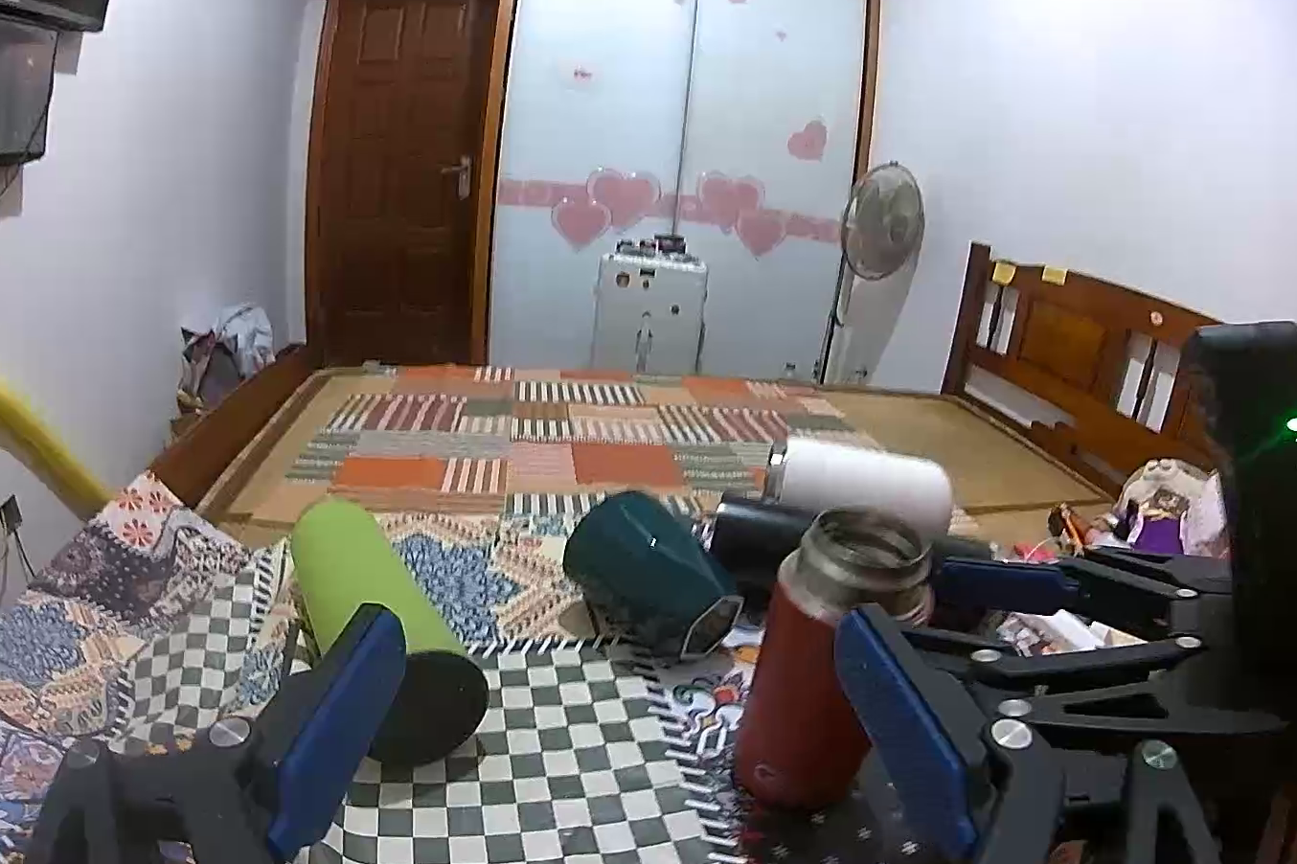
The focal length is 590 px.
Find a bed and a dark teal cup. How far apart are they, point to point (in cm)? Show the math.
Bed: at (583, 427), depth ≈ 114.7 cm
Dark teal cup: at (650, 580), depth ≈ 29.9 cm
Gap in the image plane ≈ 14.0 cm
Depth gap = 114.7 − 29.9 = 84.8 cm
Distance = √(gap in the image plane² + depth gap²) = √(14.0² + 84.8²) = 85.9 cm
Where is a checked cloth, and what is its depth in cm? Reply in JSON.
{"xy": [545, 801], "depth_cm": 21.6}
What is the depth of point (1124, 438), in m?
1.06
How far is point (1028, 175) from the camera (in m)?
1.31
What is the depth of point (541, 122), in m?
1.95
